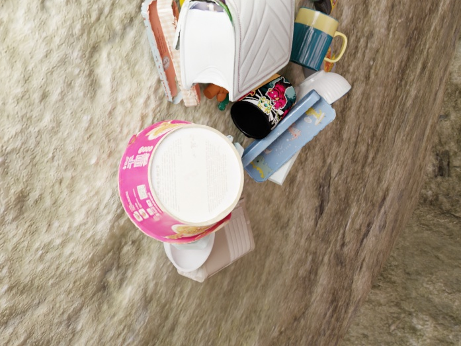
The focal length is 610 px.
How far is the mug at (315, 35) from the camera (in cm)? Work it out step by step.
Opposite edges: (315, 9), (315, 71)
True size ≈ 12.1 cm
Size in the image = 71 − 9 = 62 px
Distance from the camera = focal length × true size / size in the image = 610 × 12.1 / 62 = 119.0 cm
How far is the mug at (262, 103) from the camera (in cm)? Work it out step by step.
Opposite edges: (236, 127), (294, 90)
True size ≈ 12.7 cm
Size in the image = √((294 − 236)² + (127 − 90)²) = 69 px
Distance from the camera = focal length × true size / size in the image = 610 × 12.7 / 69 = 112.3 cm
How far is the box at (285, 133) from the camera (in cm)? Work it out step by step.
Opposite edges: (247, 172), (326, 101)
True size ≈ 19.9 cm
Size in the image = √((326 − 247)² + (172 − 101)²) = 106 px
Distance from the camera = focal length × true size / size in the image = 610 × 19.9 / 106 = 114.5 cm
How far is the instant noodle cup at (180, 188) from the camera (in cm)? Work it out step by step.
Opposite edges: (117, 181), (244, 181)
True size ≈ 17.5 cm
Size in the image = 244 − 117 = 127 px
Distance from the camera = focal length × true size / size in the image = 610 × 17.5 / 127 = 84.1 cm
